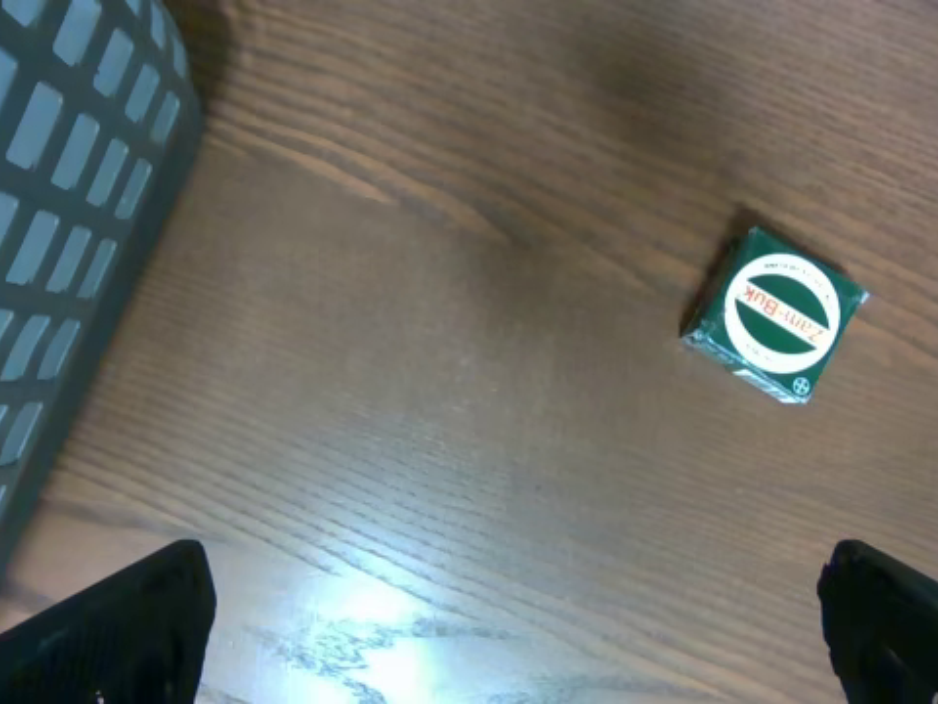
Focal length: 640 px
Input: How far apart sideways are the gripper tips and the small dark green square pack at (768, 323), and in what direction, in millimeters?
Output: 122 millimeters right
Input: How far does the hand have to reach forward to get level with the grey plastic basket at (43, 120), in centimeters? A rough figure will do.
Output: 14 centimeters
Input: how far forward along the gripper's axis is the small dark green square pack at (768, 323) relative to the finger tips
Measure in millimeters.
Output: 203 millimeters
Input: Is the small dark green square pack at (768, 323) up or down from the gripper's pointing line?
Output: down
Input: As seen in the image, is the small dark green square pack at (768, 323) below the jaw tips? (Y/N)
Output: N
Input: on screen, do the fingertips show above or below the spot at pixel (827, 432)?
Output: below
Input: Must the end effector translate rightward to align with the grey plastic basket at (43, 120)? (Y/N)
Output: N
